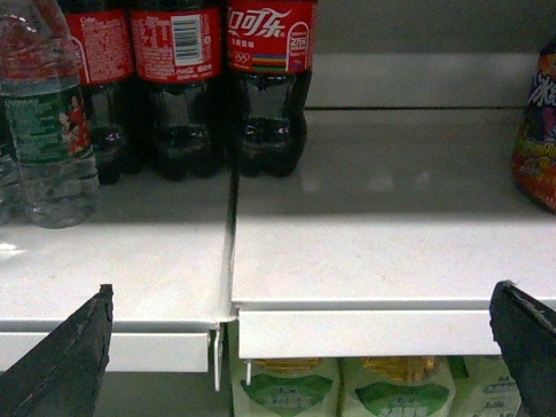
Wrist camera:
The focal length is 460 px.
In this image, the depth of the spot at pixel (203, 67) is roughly 394 millimeters.
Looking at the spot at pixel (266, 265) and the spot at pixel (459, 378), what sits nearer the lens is the spot at pixel (266, 265).
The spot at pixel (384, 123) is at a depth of 578 millimeters.
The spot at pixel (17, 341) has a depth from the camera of 288 millimeters.
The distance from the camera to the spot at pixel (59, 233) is 372 millimeters.
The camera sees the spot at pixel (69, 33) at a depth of 332 millimeters.
